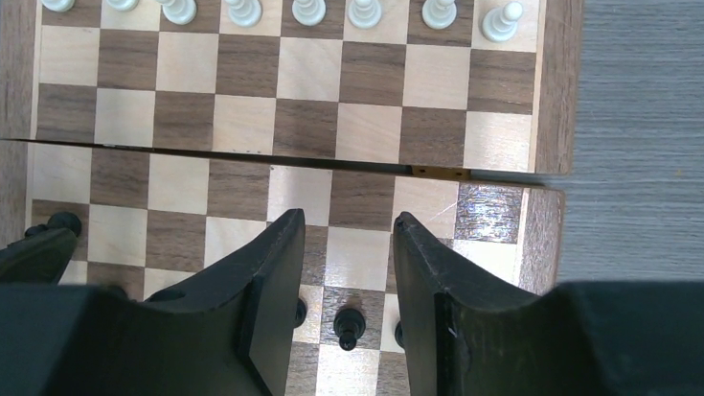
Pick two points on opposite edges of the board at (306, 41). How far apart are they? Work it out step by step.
Actual size: about 28.5 cm
Edge pixels: (1, 26), (578, 55)
Apparent size = sqrt((578 - 1)^2 + (55 - 26)^2) = 578 px
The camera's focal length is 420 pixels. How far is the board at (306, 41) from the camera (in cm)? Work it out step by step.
Depth = focal length * actual size / apparent size = 420 * 28.5 / 578 = 20.7 cm
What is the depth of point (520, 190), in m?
0.197
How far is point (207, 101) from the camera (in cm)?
20.3
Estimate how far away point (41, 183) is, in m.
0.209
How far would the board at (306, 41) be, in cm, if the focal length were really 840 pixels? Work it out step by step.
Depth = focal length * actual size / apparent size = 840 * 28.5 / 578 = 41.4 cm
